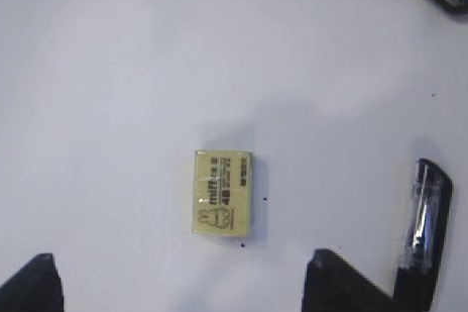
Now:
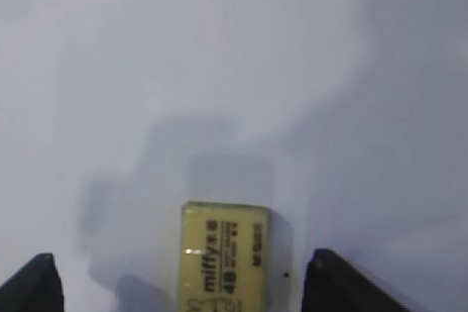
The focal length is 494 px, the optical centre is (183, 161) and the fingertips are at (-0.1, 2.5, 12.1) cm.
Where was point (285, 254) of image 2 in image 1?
[264, 184]
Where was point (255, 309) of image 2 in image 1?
[242, 214]
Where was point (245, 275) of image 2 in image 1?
[236, 191]
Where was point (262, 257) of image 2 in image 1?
[247, 180]
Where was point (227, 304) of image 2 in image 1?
[224, 211]
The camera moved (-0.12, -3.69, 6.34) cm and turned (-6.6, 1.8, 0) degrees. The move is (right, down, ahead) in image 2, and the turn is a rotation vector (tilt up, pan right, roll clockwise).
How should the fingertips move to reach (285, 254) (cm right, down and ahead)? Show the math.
Same point in image 1: (264, 184)
Lens distortion: small
Without the rotation = (264, 184) rotated by (6.6, -1.8, 0) degrees = (248, 127)
Disparity in y = 127 - 254 = -127 px
Pixels from centre = 127 - 161 = -34 px
Depth = (focal length * move down - pixels from centre * move ahead) / disparity = (494 * (-3.69) - (-34) * 6.34) / (-127) = (-1822.86 - (-215.56)) / (-127) = -1607.3 / (-127) = 12.7 cm
Right of the camera = (x - centre x) * depth / focal length = (285 - 183) * 12.7 / 494 = 2.6 cm
Down from the camera = (y - centre y) * depth / focal length = (254 - 161) * 12.7 / 494 = 2.4 cm
Offset = (right, down, depth) - fingertips = (2.6, 2.4, 12.7) - (-0.1, 2.5, 12.1) = (2.7, -0.1, 0.6) cm
Between the fingers? maybe
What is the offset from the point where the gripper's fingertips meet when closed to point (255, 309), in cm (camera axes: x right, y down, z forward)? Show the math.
Same point in image 1: (242, 214)
Lens distortion: small
Without the rotation = (242, 214) rotated by (6.6, -1.8, 0) degrees = (226, 157)
Disparity in y = 157 - 309 = -152 px
Pixels from centre = 157 - 161 = -4 px
Depth = (focal length * move down - pixels from centre * move ahead) / disparity = (494 * (-3.69) - (-4) * 6.34) / (-152) = (-1822.86 - (-25.36)) / (-152) = -1797.5 / (-152) = 11.8 cm
Right of the camera = (x - centre x) * depth / focal length = (255 - 183) * 11.8 / 494 = 1.7 cm
Down from the camera = (y - centre y) * depth / focal length = (309 - 161) * 11.8 / 494 = 3.5 cm
Offset = (right, down, depth) - fingertips = (1.7, 3.5, 11.8) - (-0.1, 2.5, 12.1) = (1.8, 1.0, -0.3) cm
Between the fingers? yes
